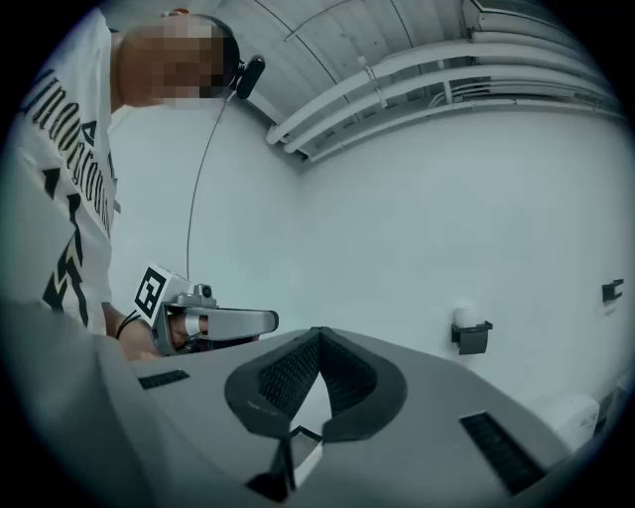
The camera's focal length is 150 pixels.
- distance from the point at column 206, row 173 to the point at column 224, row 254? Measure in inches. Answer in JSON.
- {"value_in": 19.9}
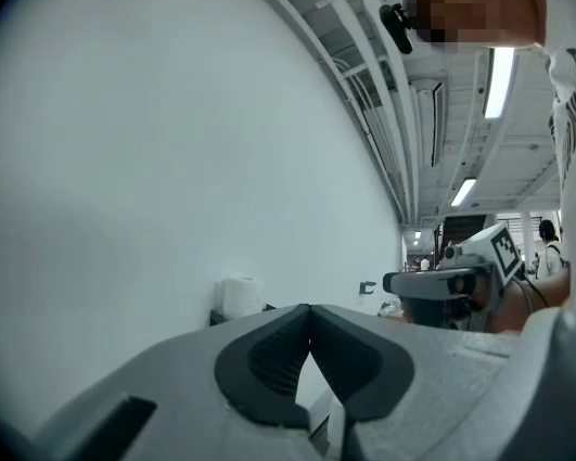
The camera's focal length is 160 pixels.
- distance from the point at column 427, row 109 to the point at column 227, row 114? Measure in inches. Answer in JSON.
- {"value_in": 68.6}
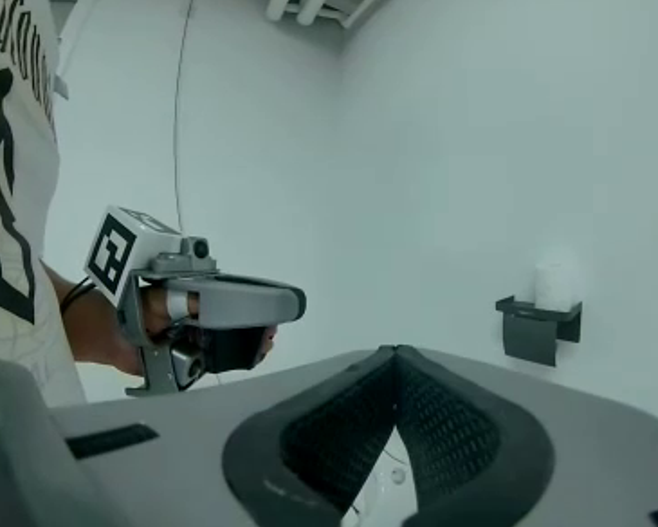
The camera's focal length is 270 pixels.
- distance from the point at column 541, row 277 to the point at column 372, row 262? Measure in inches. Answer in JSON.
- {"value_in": 30.1}
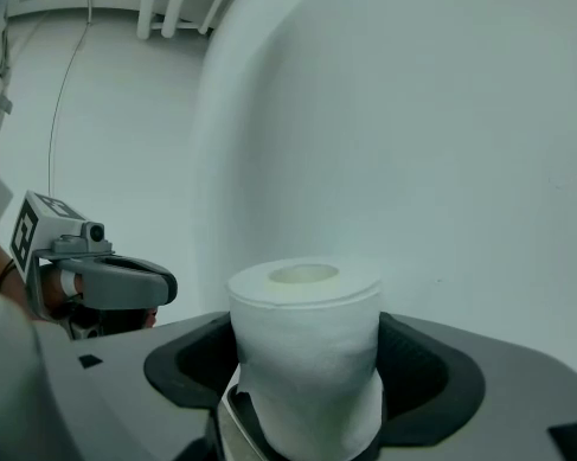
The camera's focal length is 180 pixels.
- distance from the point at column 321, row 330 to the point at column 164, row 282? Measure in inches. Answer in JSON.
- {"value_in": 5.3}
